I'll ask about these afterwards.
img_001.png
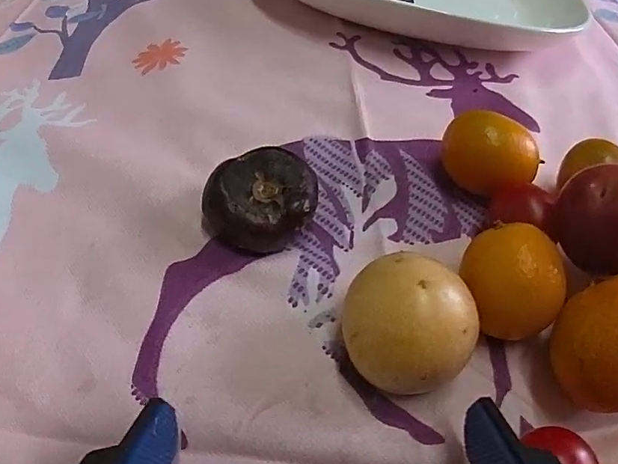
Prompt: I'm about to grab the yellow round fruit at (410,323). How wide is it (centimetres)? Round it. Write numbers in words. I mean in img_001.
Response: four centimetres

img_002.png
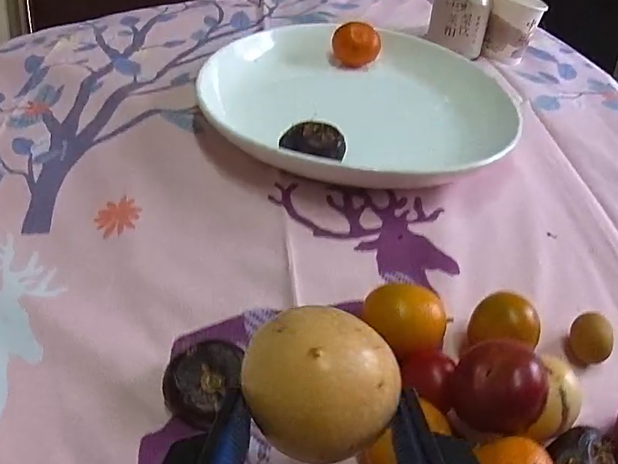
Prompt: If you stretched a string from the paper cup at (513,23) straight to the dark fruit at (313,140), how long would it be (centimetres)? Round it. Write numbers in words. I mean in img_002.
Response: thirty-three centimetres

